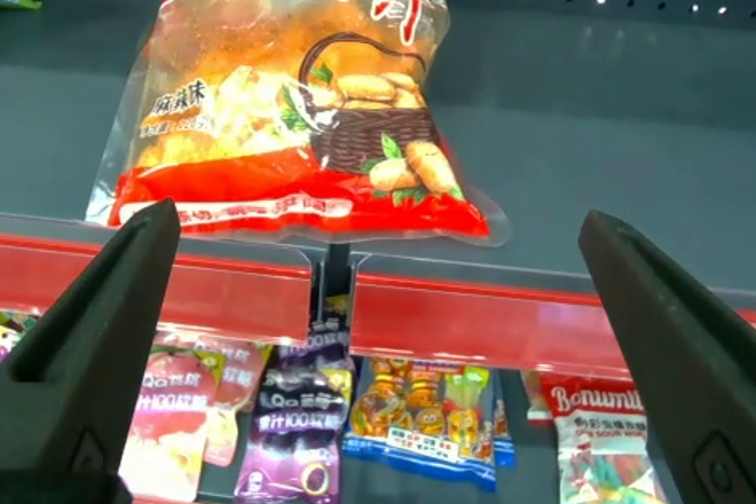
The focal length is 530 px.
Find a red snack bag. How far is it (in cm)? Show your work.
Pixel: (610, 488)
Edge pixels: (559, 453), (645, 440)
Size in pixels = √((645 − 559)² + (453 − 440)²) = 87 px
Physical size ≈ 9.6 cm
Distance from the camera = focal length × physical size ÷ size in pixels = 530 × 9.6 ÷ 87 = 58.5 cm
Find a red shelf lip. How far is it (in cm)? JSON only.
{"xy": [540, 328], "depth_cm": 24.4}
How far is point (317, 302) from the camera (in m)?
0.260
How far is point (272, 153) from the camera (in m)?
0.242
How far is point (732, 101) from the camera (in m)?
0.358
